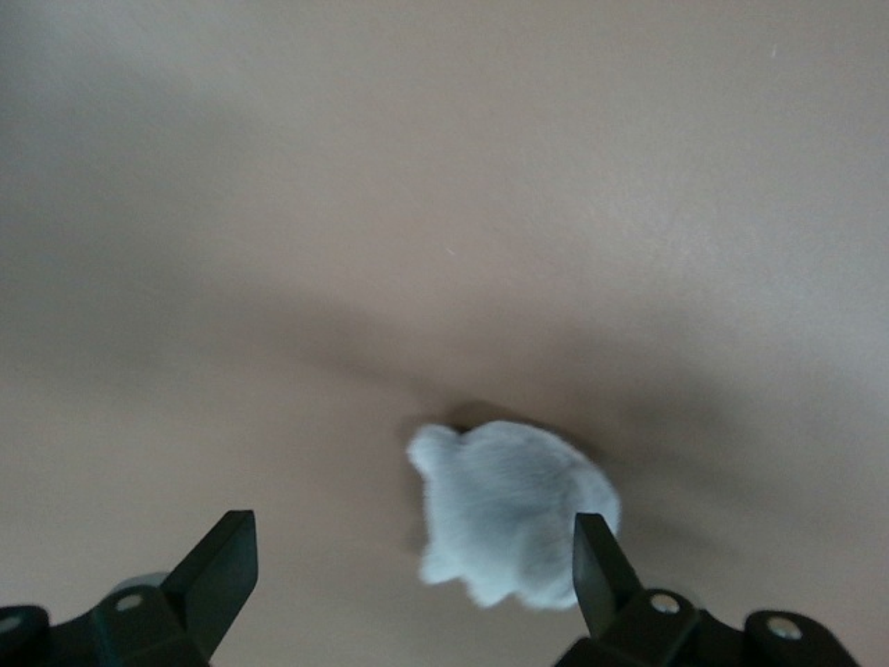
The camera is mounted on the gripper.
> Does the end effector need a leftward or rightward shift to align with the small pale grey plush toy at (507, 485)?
right
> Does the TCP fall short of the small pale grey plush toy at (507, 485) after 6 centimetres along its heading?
yes
